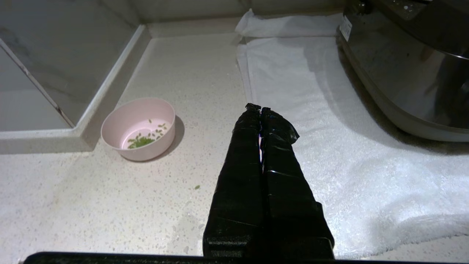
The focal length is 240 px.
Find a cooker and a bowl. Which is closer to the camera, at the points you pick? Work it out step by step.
Cooker: at (403, 73), depth ≈ 30.0 cm
Bowl: at (138, 128), depth ≈ 43.0 cm
Depths: 30.0 < 43.0
Closer to the camera: cooker
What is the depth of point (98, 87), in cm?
45.5
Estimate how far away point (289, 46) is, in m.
0.563
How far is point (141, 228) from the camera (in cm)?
31.3
